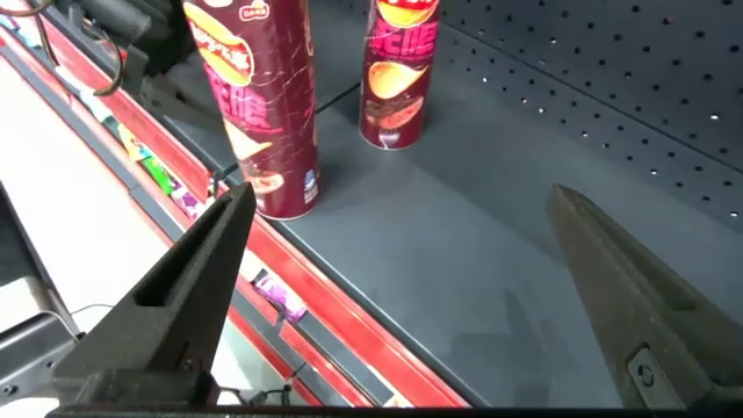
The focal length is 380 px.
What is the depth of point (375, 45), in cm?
29.2
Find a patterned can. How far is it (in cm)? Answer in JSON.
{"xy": [403, 19], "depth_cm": 26.6}
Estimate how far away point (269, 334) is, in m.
1.07
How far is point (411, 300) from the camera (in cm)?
29.7
